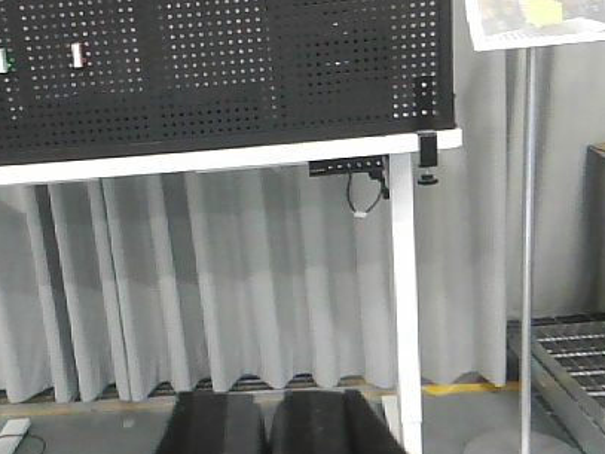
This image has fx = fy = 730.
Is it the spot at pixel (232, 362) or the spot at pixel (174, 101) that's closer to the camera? the spot at pixel (174, 101)
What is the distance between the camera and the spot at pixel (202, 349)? 2.12 m
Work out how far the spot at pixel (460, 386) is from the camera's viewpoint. 2.14 m
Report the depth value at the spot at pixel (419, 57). 1.23 m
